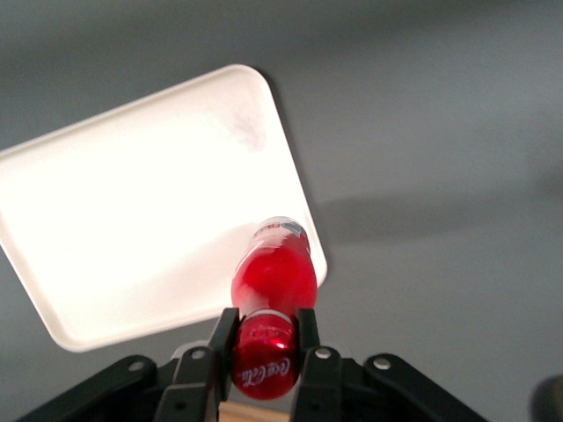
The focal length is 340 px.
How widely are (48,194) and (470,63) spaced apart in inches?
18.98

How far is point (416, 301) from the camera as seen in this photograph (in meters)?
0.393

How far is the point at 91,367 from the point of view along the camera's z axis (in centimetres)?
44.5

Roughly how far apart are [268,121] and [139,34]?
161 mm

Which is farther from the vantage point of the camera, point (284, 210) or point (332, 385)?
point (284, 210)

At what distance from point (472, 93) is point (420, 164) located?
0.281ft

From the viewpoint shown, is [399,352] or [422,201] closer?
[422,201]

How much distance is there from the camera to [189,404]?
7.8 centimetres

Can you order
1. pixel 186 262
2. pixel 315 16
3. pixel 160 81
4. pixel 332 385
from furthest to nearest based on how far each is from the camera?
1. pixel 186 262
2. pixel 160 81
3. pixel 315 16
4. pixel 332 385

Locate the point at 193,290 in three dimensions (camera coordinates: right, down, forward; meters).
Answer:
(-0.111, 0.095, 0.407)

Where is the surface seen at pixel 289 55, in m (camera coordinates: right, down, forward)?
(0.004, -0.159, 0.343)

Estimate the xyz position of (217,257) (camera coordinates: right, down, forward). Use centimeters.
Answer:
(-7.9, 5.3, 39.6)

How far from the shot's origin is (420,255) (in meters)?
0.381

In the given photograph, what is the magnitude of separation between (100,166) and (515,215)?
1.518 ft

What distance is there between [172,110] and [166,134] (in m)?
0.026

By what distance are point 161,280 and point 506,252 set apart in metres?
0.398

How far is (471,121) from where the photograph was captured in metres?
0.346

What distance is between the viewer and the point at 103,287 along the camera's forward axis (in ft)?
1.362

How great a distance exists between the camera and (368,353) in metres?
0.411

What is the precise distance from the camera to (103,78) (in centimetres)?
36.1

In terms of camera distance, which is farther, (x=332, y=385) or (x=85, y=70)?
(x=85, y=70)

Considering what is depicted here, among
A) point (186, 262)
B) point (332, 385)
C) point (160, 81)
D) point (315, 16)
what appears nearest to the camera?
point (332, 385)

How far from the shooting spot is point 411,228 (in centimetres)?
37.5
